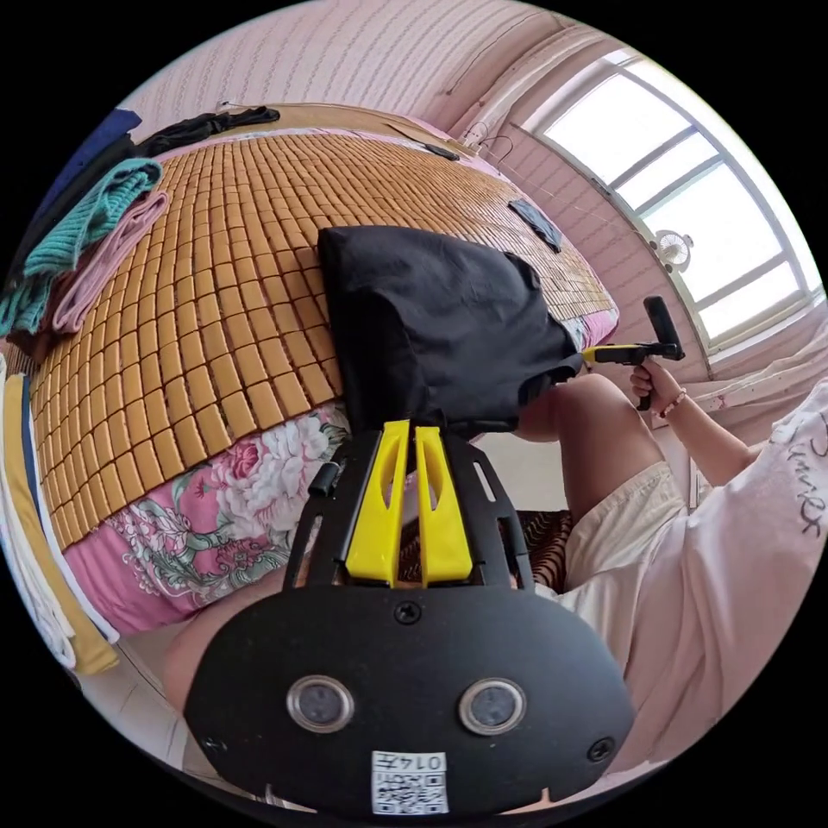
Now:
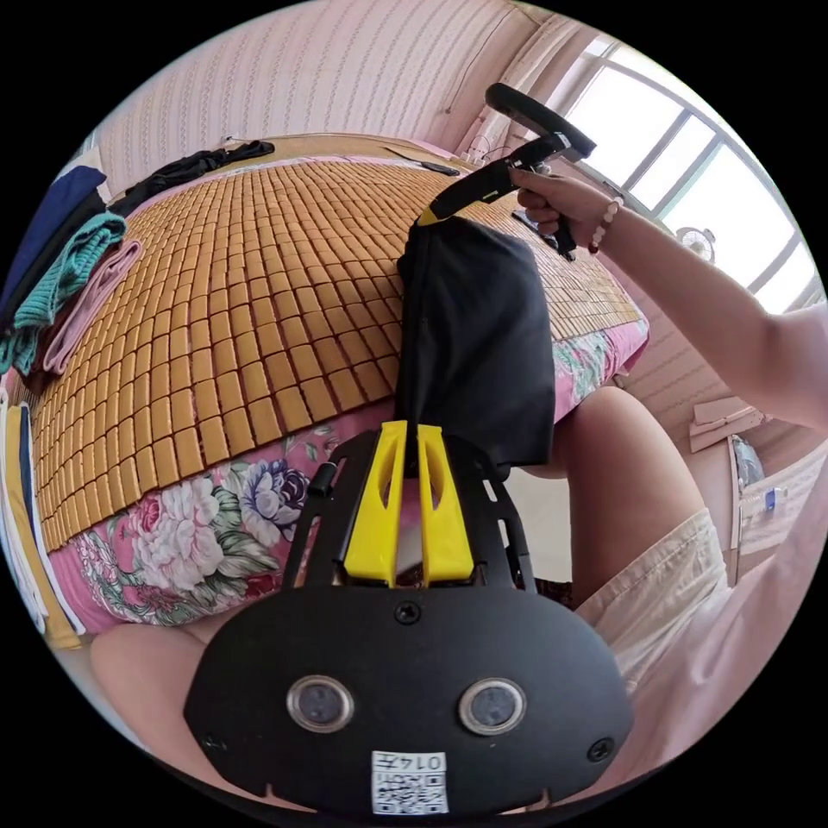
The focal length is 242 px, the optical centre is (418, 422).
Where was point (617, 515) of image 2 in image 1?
[596, 452]
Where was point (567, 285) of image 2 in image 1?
[553, 274]
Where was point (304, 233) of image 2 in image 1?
[347, 207]
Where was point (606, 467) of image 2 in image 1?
[586, 419]
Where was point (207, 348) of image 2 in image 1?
[286, 303]
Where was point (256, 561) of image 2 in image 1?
hidden
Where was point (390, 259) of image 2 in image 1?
hidden
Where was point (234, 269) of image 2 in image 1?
[291, 233]
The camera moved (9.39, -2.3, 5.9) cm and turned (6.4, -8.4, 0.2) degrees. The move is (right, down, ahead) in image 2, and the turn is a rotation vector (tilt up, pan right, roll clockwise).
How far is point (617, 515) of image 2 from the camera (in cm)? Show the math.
In image 1: (596, 452)
Lens distortion: too large to triangulate
Depth by eye ≈ 18.9 cm
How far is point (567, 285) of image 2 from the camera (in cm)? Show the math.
In image 1: (553, 274)
Lens distortion: too large to triangulate
Depth by eye ≈ 42.1 cm
